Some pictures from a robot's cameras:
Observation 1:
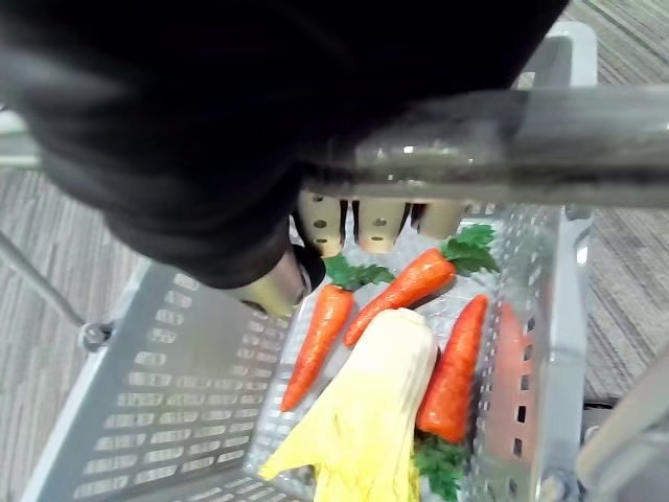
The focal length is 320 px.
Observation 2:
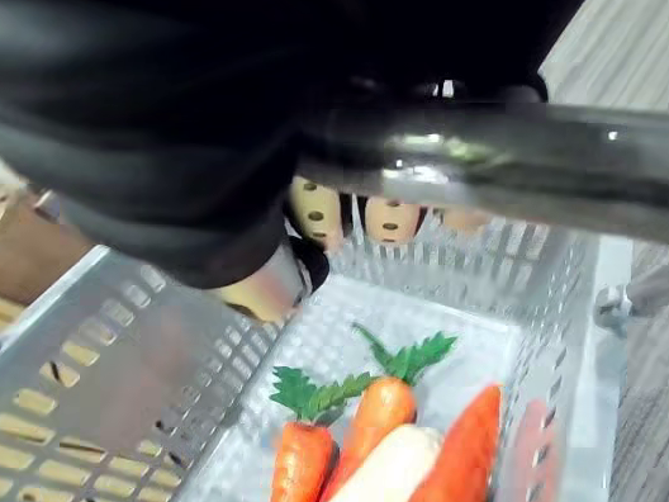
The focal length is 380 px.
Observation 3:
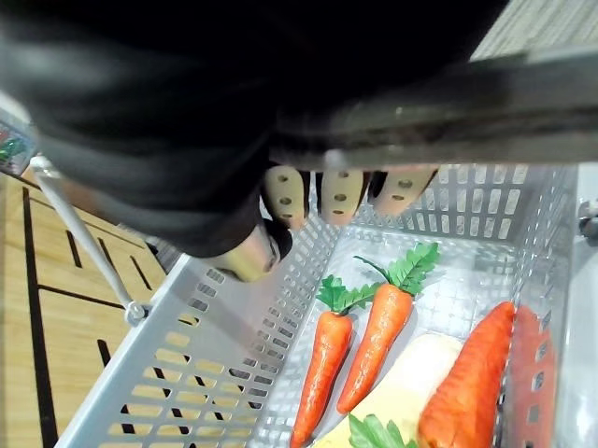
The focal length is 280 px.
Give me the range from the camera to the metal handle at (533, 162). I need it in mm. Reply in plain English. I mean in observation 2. Estimated at 55 mm.
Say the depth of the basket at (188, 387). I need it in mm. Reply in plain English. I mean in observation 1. 278 mm.
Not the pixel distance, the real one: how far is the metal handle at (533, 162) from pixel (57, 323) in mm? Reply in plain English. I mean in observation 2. I get 226 mm.
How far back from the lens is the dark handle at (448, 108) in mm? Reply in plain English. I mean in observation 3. Its depth is about 49 mm.
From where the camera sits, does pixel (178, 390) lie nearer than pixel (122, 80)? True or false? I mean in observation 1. false
